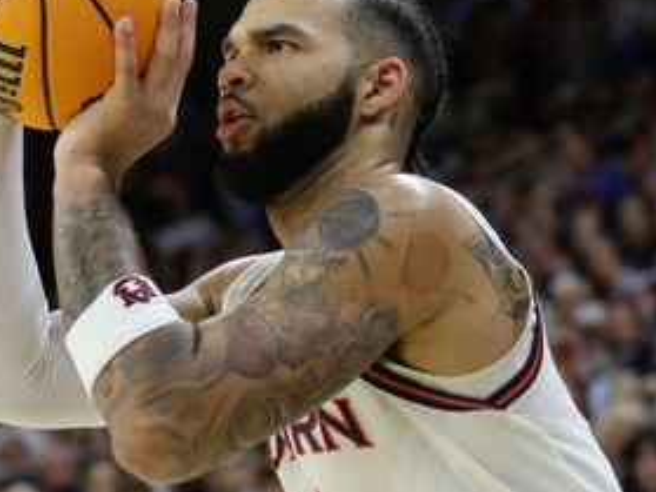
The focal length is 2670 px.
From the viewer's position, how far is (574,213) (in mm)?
13805

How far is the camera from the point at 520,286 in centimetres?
332

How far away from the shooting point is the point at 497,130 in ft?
56.6

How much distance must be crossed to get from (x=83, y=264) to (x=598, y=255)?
31.0 feet

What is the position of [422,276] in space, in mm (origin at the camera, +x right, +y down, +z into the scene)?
(113, 37, 3236)

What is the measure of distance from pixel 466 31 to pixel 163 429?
16.0m

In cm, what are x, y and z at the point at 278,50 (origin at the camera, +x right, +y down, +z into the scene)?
(-6, -25, 342)

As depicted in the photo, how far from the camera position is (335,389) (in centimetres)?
318

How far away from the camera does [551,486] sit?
3288 millimetres

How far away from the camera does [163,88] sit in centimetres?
352

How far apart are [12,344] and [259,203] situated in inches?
19.2

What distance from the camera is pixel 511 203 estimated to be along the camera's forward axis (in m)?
14.8

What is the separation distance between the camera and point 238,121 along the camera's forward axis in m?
3.41

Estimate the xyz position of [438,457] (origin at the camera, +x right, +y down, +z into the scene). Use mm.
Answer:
(136, 261, 3291)

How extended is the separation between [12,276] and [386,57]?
27.4 inches

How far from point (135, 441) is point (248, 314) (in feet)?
0.70

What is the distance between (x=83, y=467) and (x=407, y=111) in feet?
31.1

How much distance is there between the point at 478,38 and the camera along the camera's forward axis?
18683 millimetres
